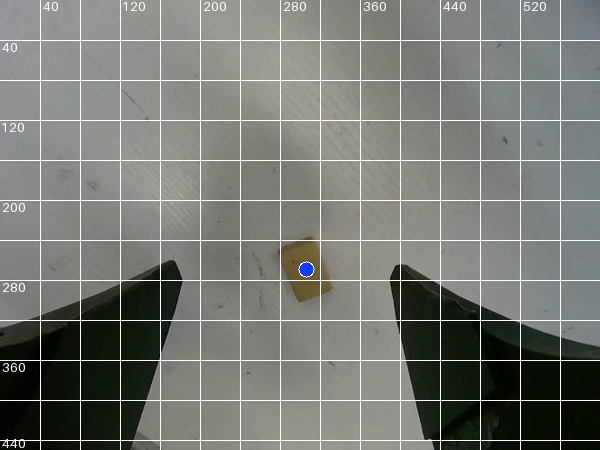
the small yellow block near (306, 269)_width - 2.2 cm.
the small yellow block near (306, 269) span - 3.5 cm.
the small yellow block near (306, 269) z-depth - 21.1 cm.
